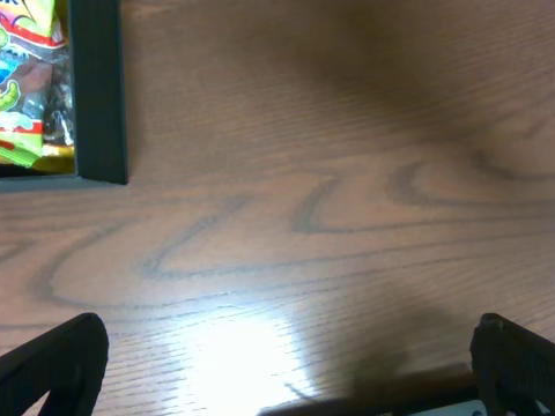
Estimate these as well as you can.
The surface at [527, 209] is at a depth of 33.6 cm.
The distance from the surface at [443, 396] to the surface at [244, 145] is 28.9 cm.
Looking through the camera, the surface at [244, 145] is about 33.6 cm away.
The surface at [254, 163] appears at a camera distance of 33.6 cm.
